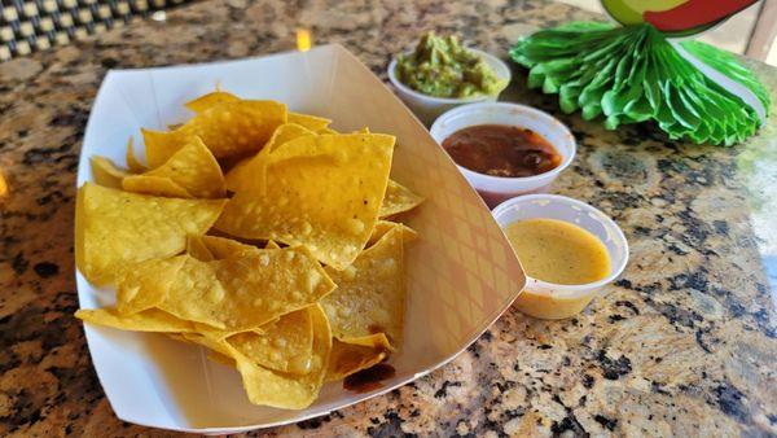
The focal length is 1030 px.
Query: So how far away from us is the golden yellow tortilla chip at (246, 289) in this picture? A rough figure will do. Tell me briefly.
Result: Estimated at 42 centimetres.
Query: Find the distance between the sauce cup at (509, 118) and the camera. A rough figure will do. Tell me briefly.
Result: Roughly 56 centimetres from the viewpoint.
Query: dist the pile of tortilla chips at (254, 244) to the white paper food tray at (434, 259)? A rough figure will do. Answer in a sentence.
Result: The distance is about 8 centimetres.
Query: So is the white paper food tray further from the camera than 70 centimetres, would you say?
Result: No
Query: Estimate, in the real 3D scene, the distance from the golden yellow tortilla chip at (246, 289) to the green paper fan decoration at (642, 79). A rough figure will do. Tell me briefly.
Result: Looks like 29 centimetres.
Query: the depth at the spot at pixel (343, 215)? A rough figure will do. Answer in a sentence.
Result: The depth is 46 centimetres.
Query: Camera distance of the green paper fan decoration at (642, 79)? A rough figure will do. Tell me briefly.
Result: 59 centimetres.
